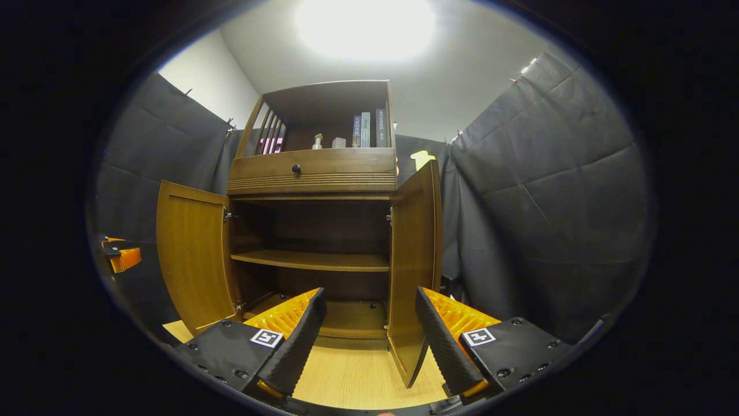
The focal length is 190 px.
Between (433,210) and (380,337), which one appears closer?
(433,210)

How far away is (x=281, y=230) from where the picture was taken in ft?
2.467

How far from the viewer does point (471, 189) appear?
3.595 feet

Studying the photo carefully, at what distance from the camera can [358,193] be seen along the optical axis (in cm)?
49.3

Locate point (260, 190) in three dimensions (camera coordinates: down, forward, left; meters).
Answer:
(-0.071, 0.479, 0.327)

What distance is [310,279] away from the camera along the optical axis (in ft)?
2.505

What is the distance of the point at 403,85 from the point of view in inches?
47.94

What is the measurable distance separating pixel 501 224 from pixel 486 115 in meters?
0.751

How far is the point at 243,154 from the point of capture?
52.9 cm

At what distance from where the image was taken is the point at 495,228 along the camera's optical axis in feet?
2.775

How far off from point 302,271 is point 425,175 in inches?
28.96

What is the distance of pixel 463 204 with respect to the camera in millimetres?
1189

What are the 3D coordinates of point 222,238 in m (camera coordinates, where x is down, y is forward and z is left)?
(0.095, 0.441, 0.463)

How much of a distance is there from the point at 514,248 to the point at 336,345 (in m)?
0.895

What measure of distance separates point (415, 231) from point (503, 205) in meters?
0.742

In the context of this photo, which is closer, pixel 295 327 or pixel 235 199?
pixel 295 327

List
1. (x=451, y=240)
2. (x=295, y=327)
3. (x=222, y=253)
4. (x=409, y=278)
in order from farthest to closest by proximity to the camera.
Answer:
(x=451, y=240), (x=222, y=253), (x=409, y=278), (x=295, y=327)
